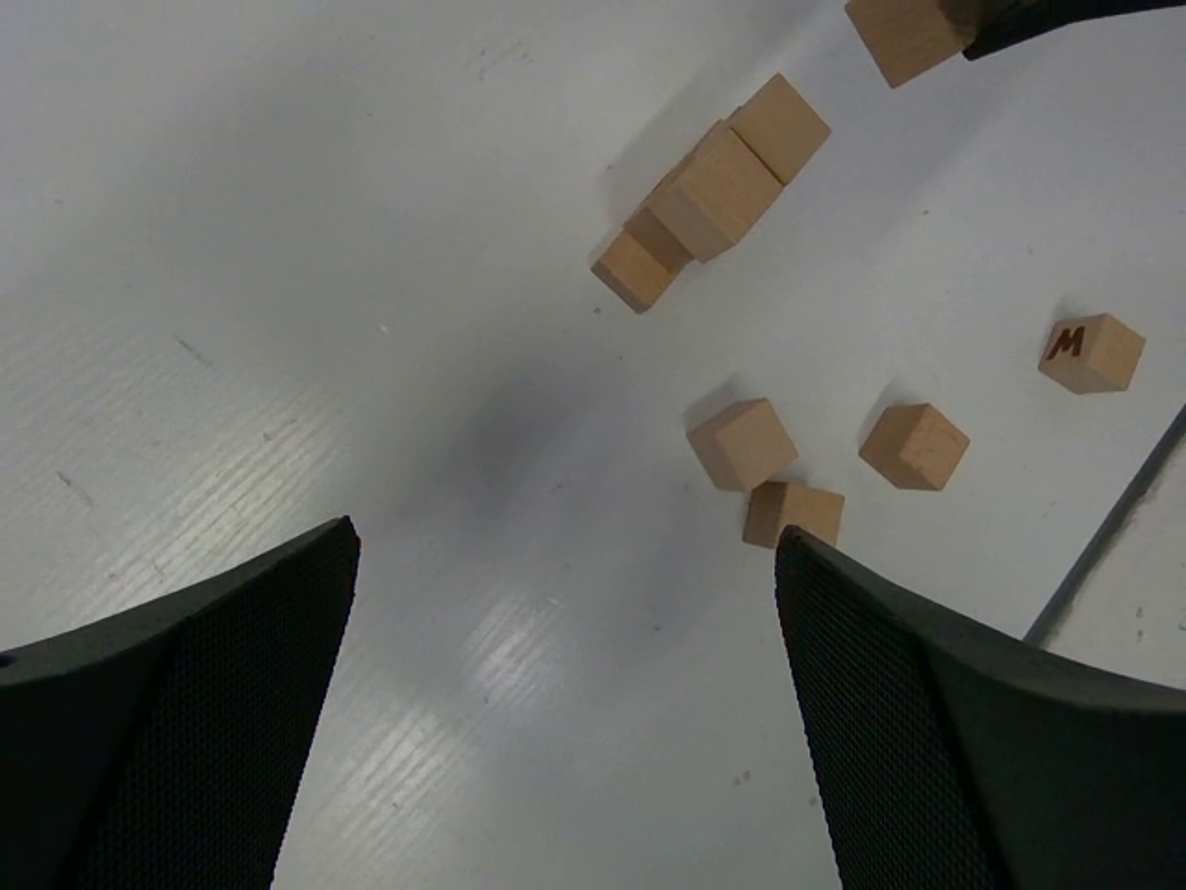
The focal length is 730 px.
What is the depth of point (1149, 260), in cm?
40.8
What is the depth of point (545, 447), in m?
0.311
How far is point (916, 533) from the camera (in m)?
0.362
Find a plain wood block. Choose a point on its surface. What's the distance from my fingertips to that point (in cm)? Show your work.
Where the fingertips would meet: at (561, 536), depth ≈ 14.9 cm
Plain wood block: at (781, 128), depth ≈ 26.1 cm
Ahead = object depth − fingertip depth = 26.1 − 14.9 = 11.2 cm
Right of the fingertips ≈ 7.5 cm
Down from the fingertips ≈ -13.4 cm
Total distance = √(ahead² + right² + down²) = √(11.2² + 7.5² + (-13.4)²) = 19.0 cm
